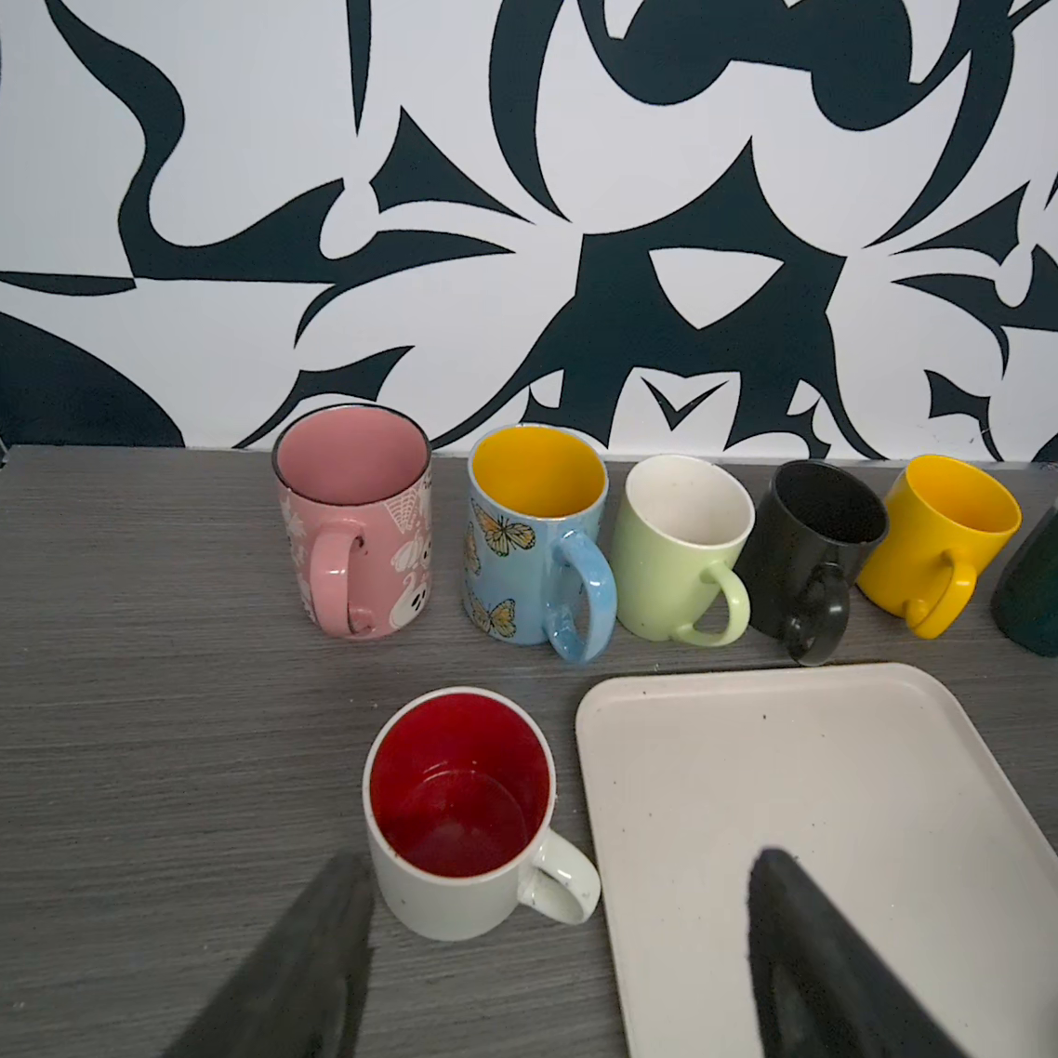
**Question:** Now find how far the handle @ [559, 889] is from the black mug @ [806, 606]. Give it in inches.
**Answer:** 9.7 in.

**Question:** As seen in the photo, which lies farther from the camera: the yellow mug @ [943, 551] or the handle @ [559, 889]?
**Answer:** The yellow mug.

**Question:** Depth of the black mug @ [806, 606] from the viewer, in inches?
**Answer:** 16.7 in.

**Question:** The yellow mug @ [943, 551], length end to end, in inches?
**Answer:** 4.8 in.

